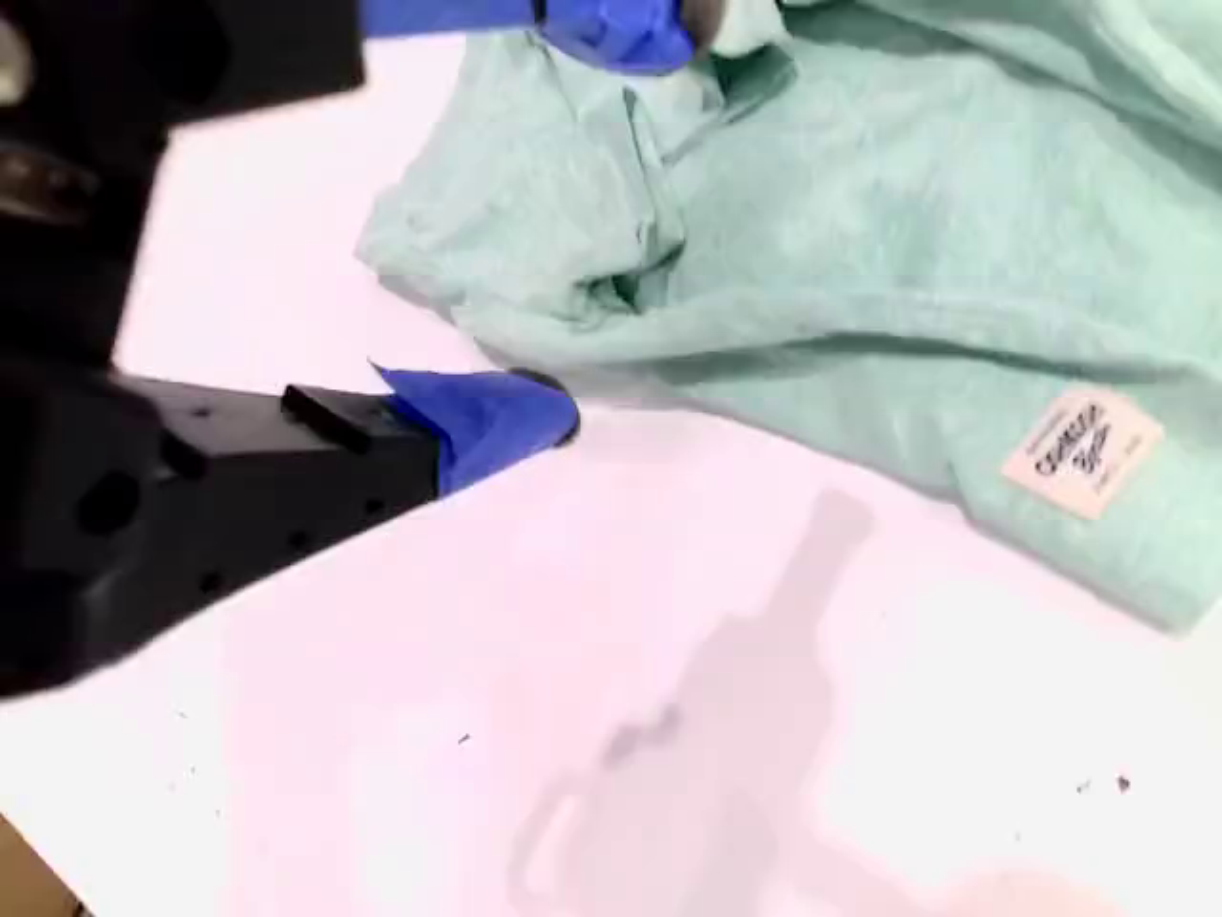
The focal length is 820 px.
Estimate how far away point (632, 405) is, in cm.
23.1
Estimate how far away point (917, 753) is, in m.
0.185
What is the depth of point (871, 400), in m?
0.190
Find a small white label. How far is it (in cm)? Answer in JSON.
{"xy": [1093, 438], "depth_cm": 16.7}
